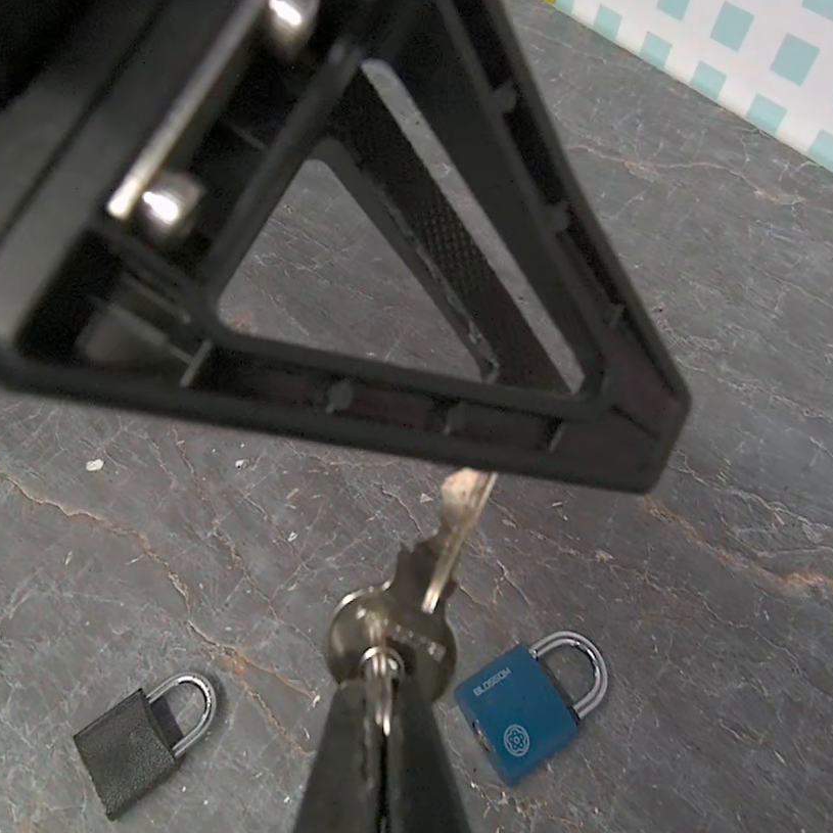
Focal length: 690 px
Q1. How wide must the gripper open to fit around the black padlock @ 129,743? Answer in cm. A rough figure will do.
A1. 3 cm or so.

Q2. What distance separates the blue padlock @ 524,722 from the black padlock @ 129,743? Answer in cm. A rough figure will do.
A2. roughly 15 cm

